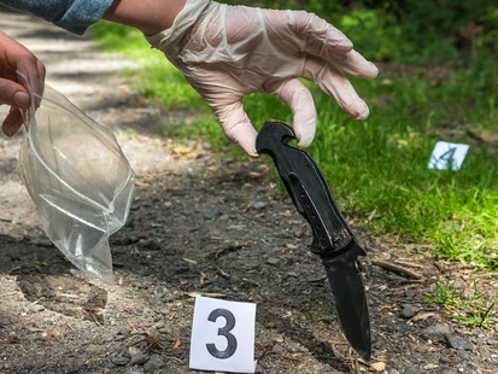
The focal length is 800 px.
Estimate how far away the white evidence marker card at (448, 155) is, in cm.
110.7
